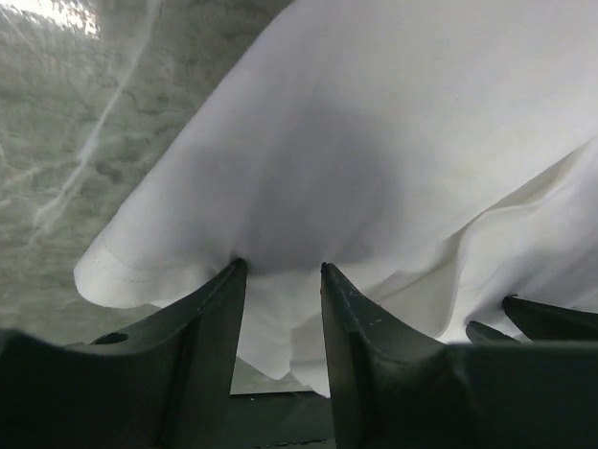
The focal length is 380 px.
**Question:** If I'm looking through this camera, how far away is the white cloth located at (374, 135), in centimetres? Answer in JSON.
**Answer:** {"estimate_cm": 12.7}

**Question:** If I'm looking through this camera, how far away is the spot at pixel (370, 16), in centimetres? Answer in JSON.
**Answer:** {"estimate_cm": 10.1}

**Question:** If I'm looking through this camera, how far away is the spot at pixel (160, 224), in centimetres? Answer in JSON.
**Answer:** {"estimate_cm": 12.9}

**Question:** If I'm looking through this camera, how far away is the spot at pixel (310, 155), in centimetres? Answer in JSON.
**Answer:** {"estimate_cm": 12.7}

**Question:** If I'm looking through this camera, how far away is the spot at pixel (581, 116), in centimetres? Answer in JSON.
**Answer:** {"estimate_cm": 13.2}

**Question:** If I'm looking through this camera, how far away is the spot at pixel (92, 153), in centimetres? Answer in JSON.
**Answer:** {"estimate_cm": 10.8}

